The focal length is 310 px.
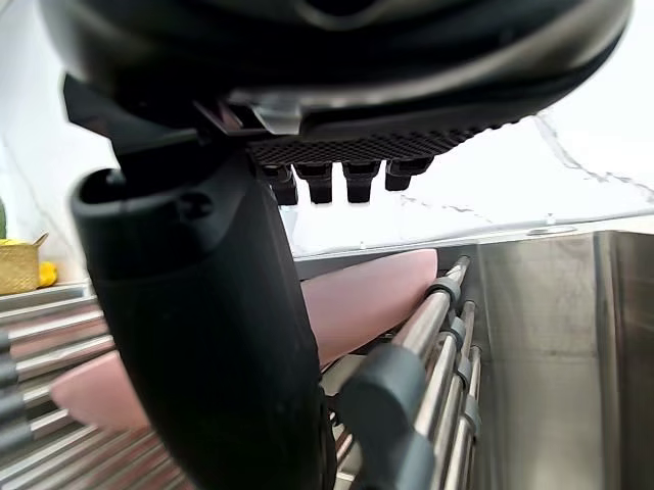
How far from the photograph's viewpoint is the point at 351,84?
0.04 metres

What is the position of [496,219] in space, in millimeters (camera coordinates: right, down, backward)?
(164, -29, -313)

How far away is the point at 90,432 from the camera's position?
14.8cm

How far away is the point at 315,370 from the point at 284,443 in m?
0.01

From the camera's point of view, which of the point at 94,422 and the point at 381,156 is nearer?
the point at 381,156

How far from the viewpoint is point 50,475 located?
0.13 m

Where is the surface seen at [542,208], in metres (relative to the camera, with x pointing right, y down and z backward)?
(0.198, -0.038, -0.295)

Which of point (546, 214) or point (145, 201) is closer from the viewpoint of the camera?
point (145, 201)

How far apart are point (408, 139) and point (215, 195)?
4.1 cm

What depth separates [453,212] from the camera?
1.086ft

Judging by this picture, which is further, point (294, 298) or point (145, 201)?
point (294, 298)

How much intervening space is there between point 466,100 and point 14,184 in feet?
3.67

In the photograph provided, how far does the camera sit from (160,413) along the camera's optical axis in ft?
0.16

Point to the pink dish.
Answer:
(373,295)

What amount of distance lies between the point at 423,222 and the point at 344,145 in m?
0.29

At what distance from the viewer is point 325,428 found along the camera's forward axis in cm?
6.1

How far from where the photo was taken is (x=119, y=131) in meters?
0.05

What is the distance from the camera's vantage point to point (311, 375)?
0.06 m
